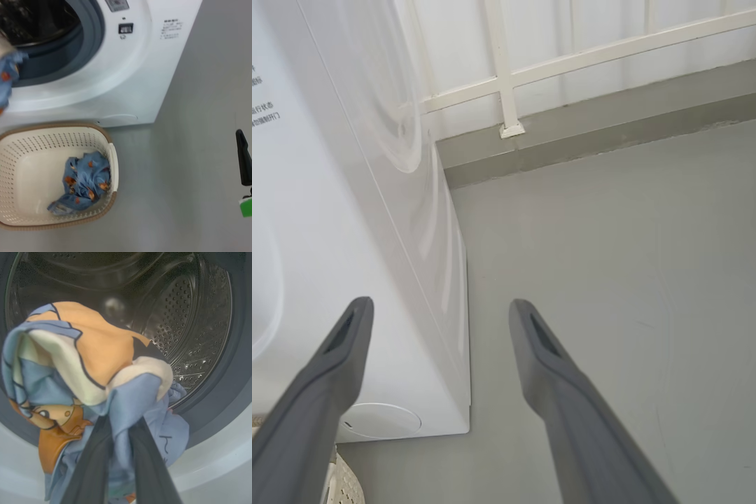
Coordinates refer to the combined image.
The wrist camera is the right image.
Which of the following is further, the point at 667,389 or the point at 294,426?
the point at 667,389

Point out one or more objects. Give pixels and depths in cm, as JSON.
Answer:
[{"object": "white railing", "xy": [545, 69], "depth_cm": 99.5}, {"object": "low grey kerb", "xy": [649, 112], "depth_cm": 100.9}]

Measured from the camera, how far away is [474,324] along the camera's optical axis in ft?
2.043

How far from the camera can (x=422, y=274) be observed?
14.07 inches

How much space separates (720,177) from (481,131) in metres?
0.646

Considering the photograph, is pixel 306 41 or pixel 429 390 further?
pixel 429 390

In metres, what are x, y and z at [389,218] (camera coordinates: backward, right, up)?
(-0.283, -0.097, 0.028)

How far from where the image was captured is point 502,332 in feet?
1.985

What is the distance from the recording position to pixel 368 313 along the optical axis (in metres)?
0.092

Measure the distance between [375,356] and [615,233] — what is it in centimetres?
56.8

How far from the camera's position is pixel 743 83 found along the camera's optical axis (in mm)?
1020

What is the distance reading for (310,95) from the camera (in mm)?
188

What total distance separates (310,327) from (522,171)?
32.96 inches

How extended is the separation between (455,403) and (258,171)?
32.5 centimetres

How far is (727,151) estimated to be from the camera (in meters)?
0.916

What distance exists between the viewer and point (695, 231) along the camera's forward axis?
721 mm

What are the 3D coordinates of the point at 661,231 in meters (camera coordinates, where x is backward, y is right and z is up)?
(-0.736, 0.296, 0.038)

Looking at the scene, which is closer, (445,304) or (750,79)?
(445,304)
